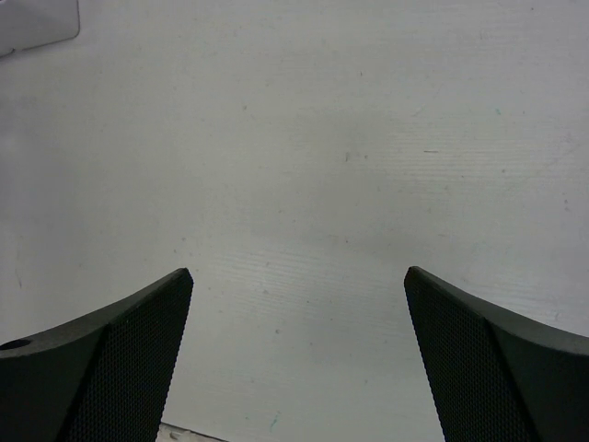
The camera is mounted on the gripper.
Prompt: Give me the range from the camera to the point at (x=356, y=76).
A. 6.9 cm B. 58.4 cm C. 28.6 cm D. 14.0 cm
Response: C.

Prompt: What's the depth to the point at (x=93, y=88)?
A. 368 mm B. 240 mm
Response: A.

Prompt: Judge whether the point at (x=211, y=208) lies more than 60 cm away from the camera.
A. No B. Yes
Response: A.

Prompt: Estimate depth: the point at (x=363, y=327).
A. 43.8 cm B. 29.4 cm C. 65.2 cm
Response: B.

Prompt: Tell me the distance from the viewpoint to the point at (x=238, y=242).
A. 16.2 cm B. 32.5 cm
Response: B.

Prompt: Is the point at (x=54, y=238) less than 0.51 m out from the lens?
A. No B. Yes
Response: B.

